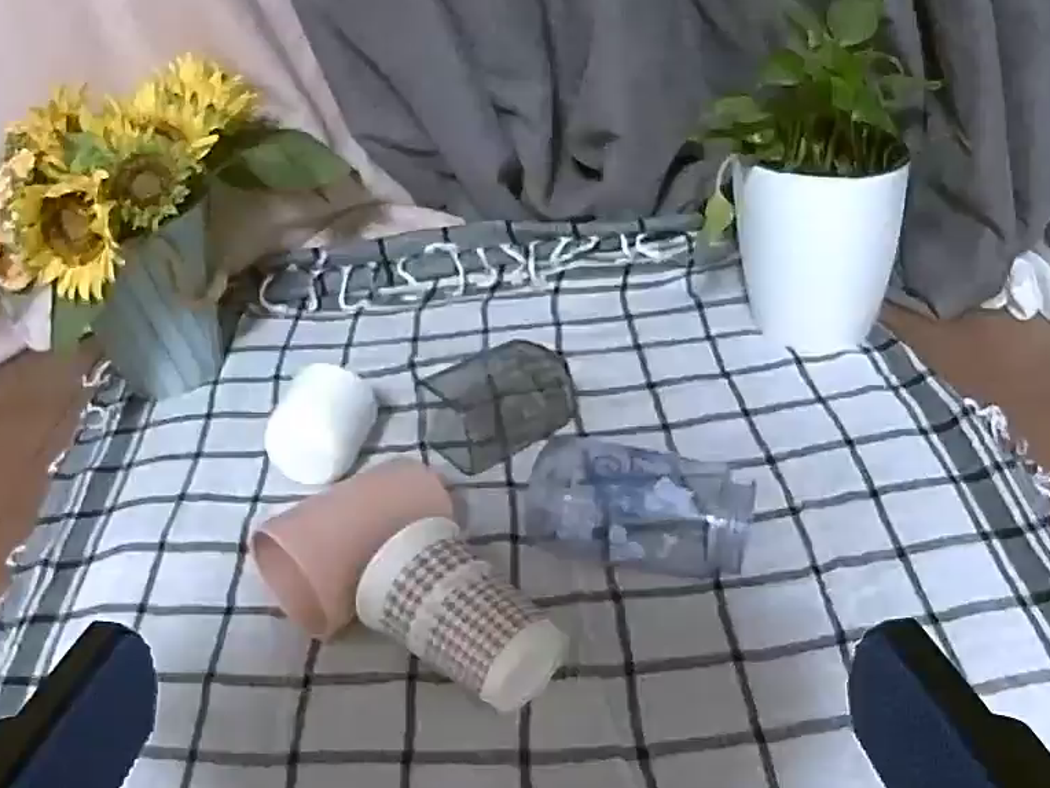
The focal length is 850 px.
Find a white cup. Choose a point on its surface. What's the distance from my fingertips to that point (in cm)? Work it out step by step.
Where the fingertips would meet: pixel (507, 617), depth: about 12.9 cm
White cup: pixel (320, 420), depth: about 55.7 cm
Ahead = object depth - fingertip depth = 55.7 - 12.9 = 42.8 cm
Right of the fingertips: about -12.1 cm
Down from the fingertips: about -1.2 cm
Total distance = sqrt(ahead^2 + right^2 + down^2) = sqrt(42.8^2 + (-12.1)^2 + (-1.2)^2) = 44.5 cm
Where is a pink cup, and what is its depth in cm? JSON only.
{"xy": [338, 541], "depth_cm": 44.0}
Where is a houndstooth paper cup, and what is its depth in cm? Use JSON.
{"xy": [462, 616], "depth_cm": 39.6}
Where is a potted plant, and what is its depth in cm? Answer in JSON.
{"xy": [819, 245], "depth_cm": 58.3}
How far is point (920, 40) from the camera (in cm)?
59.4
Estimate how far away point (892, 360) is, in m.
0.61
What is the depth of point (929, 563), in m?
0.44
